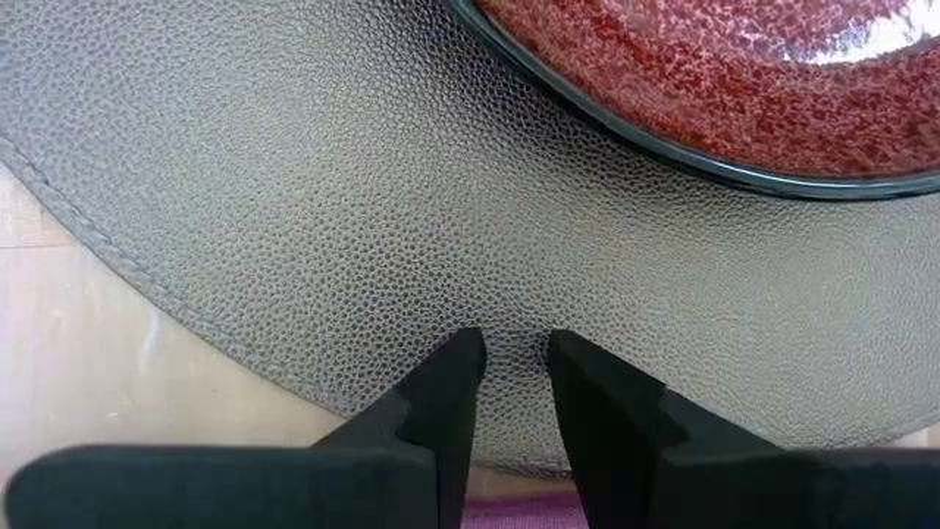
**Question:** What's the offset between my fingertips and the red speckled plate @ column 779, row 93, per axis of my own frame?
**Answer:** right 5.9 cm, then up 5.6 cm, then forward 1.8 cm

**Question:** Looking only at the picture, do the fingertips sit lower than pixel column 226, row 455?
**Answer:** no

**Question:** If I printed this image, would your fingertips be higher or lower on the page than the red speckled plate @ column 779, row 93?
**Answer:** lower

